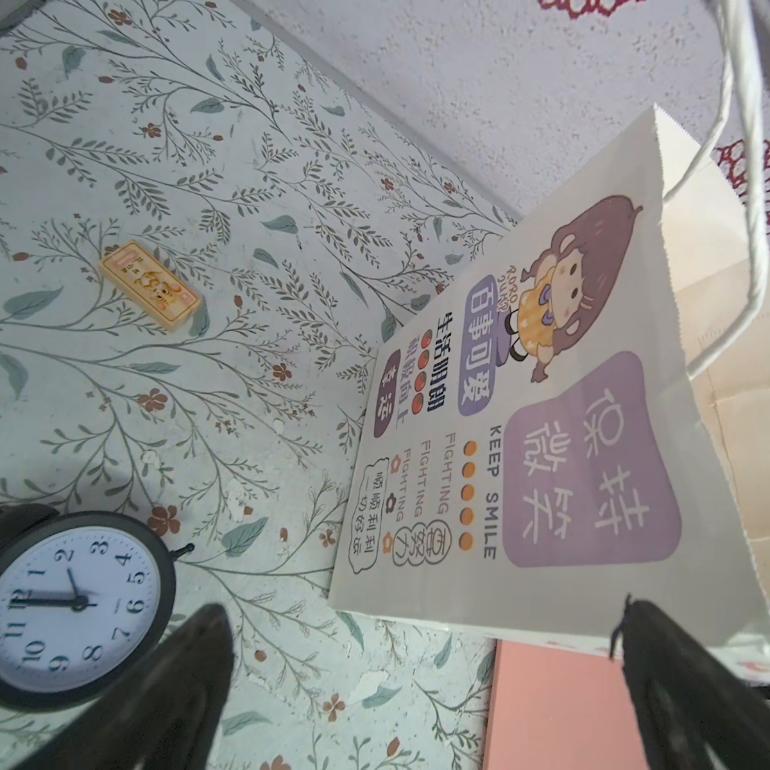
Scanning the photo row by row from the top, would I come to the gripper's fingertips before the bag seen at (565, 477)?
No.
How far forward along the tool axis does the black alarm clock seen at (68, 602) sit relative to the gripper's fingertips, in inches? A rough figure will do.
Roughly 4 inches.
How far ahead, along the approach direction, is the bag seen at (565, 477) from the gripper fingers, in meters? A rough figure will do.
It's 0.08 meters.
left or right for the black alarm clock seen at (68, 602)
left
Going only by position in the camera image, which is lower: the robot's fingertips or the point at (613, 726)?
The point at (613, 726) is lower in the camera image.
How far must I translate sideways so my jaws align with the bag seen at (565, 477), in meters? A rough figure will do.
From here, 0.06 meters to the right.
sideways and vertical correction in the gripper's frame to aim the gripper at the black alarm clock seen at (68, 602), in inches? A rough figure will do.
It's 7 inches to the left and 4 inches down.
